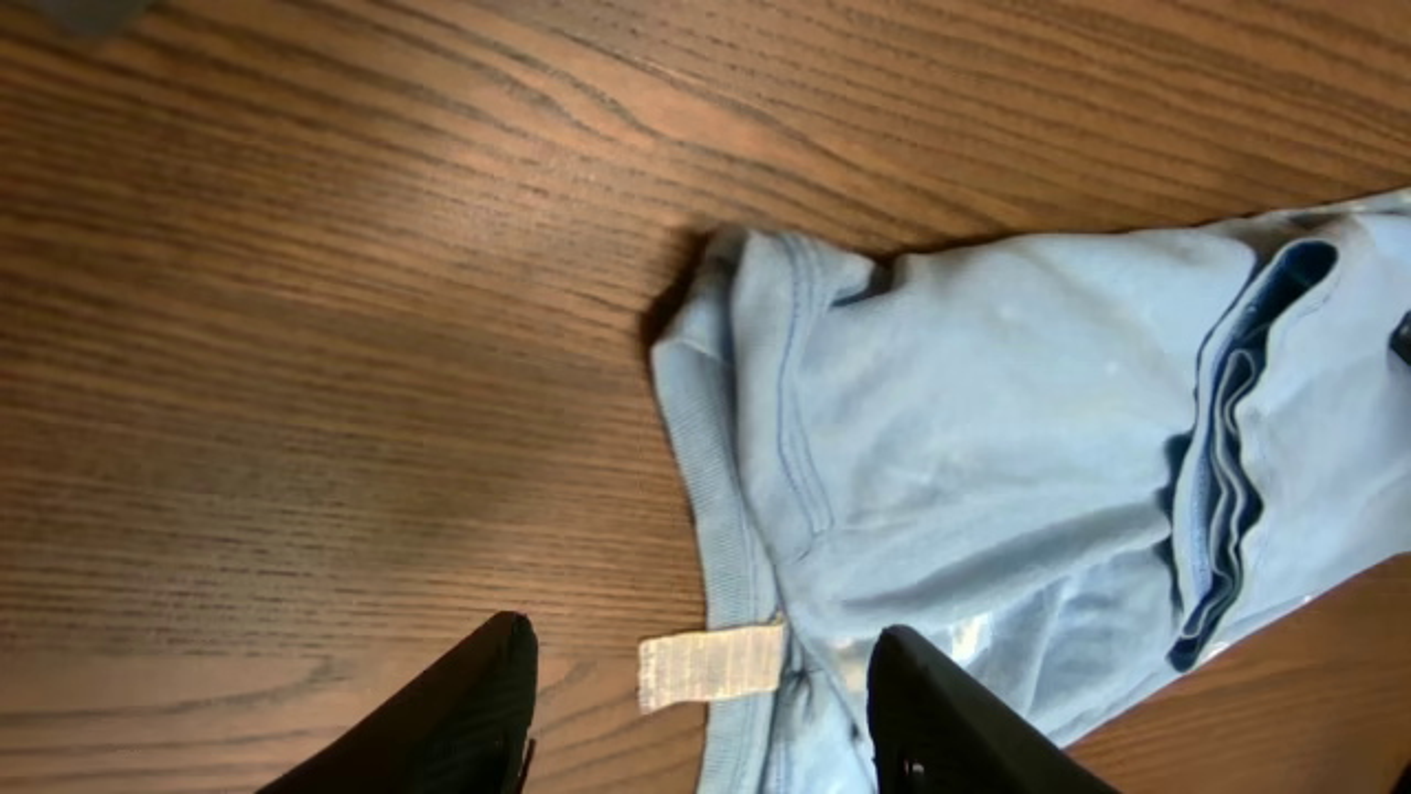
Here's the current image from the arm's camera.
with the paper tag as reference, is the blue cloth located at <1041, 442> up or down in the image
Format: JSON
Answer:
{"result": "up"}
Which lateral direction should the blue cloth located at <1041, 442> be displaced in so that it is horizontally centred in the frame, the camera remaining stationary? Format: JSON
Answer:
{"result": "left"}
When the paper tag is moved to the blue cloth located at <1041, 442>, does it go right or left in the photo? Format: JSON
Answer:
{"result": "right"}
